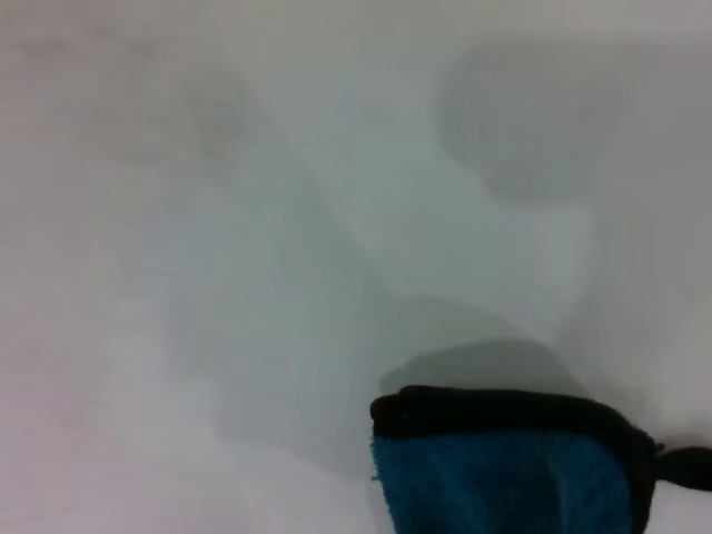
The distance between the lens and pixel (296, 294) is 21.5 centimeters.
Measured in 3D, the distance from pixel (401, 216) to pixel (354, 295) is 2.9 centimeters.
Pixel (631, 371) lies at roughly 21.8 centimeters from the camera.
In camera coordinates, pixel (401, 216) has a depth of 21.1 centimeters.
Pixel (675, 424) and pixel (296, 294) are 12.9 centimeters apart.
